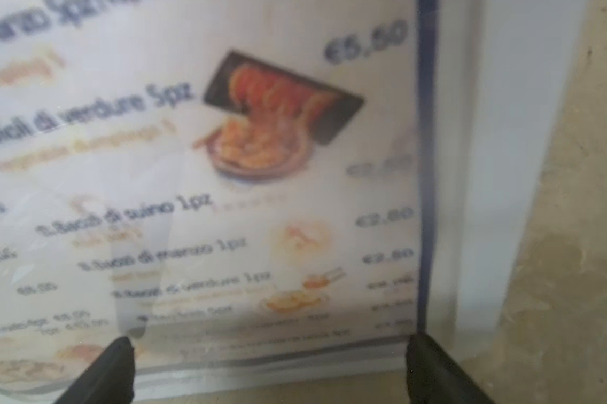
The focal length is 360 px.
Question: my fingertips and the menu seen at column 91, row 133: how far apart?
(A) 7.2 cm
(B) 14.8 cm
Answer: (A) 7.2 cm

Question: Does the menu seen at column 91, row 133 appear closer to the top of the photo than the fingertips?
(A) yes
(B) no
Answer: (A) yes

